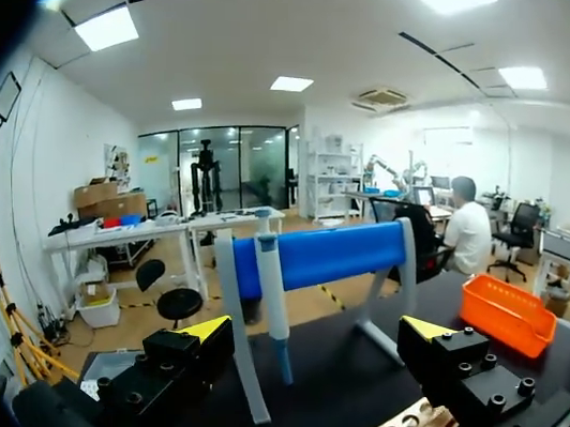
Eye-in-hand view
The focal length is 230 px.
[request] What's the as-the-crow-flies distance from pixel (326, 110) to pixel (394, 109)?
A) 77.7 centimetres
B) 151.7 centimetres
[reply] B)
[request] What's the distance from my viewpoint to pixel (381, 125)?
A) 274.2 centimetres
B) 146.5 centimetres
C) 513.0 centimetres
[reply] C)
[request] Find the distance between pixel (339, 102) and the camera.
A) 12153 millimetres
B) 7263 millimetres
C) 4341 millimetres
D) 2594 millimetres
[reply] C)
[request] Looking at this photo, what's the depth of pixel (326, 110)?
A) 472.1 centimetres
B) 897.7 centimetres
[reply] A)
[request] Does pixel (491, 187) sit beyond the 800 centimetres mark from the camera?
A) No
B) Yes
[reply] A)
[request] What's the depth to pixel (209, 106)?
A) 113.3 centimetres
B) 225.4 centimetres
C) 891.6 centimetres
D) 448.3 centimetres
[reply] D)
